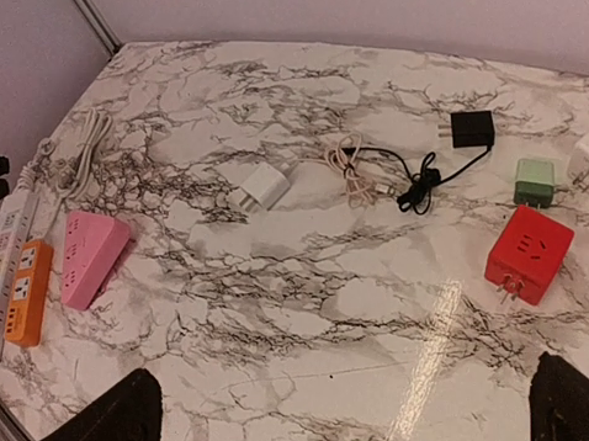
**Question:** Gripper needs clearance from the black adapter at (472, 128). Right or left?
**Answer:** Left

**Question:** The black adapter is the goal: which vertical direction on screen gets the red cube at (529, 251) there?
**Answer:** Up

**Question:** If the goal is to move the gripper away from the red cube at (529, 251), is the correct sideways direction left or right?
**Answer:** Left

**Question:** As seen in the picture, which way should the gripper move horizontally to make room between itself and the green cube at (535, 181)?
**Answer:** Left

**Question:** Determine whether a 0.6 m forward translation of the gripper moves the fingertips beyond the point level with the green cube at (535, 181). Return a boolean.
**Answer:** True

**Question:** Assuming the red cube at (529, 251) stays put, should the green cube at (535, 181) be carried down or up in the picture to reach it?
**Answer:** Down

